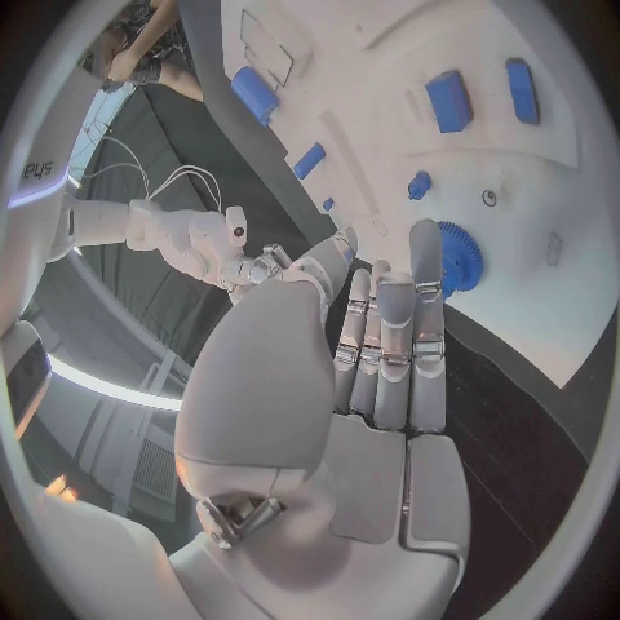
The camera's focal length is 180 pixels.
Quick one: depth of point <289, 116> in centimeters? -> 17.2 centimetres
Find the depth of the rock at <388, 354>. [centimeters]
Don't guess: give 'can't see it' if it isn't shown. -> can't see it
